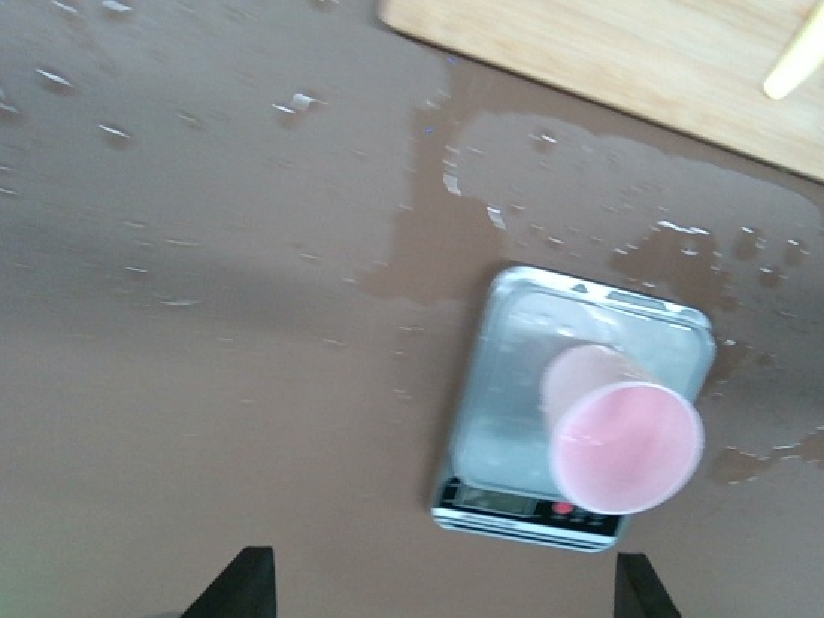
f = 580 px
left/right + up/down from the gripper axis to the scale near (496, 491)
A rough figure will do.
right: 2 centimetres, then down: 5 centimetres
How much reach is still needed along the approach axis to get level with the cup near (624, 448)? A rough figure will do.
17 centimetres
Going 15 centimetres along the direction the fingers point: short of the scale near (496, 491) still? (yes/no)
yes
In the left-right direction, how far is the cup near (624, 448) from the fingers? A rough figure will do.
right: 9 centimetres
